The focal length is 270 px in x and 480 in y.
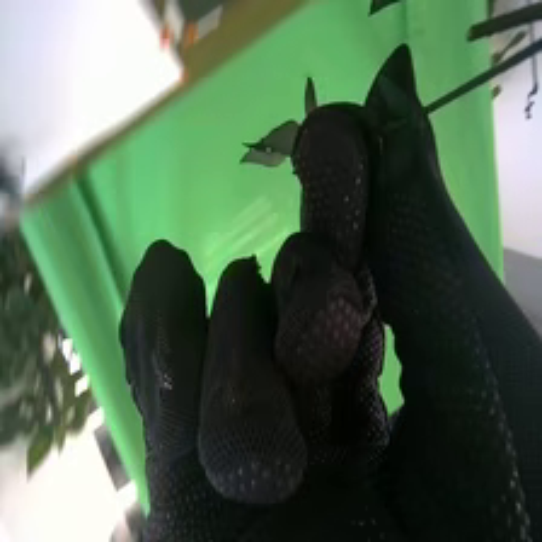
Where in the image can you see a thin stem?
(477,83)

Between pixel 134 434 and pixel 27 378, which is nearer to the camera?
pixel 134 434

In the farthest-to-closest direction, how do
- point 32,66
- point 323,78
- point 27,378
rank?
point 27,378 → point 323,78 → point 32,66

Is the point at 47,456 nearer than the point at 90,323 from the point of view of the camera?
No

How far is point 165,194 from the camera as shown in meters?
1.06

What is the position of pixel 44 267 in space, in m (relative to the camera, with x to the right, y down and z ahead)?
(-0.866, -0.003, 1.024)

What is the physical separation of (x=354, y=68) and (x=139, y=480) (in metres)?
1.27

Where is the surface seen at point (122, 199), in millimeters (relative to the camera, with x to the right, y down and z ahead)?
(-597, -154, 1072)

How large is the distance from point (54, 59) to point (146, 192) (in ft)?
3.19

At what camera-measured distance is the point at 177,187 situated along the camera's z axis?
1051 mm

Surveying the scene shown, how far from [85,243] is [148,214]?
0.845ft

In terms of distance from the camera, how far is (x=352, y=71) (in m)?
0.99

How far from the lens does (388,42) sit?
1019 mm

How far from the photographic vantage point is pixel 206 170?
102.5 centimetres

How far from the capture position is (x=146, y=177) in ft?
3.45

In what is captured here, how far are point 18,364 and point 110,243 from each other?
4.517 feet

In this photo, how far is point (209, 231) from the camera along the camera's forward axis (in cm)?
107.6

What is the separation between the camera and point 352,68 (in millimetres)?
989
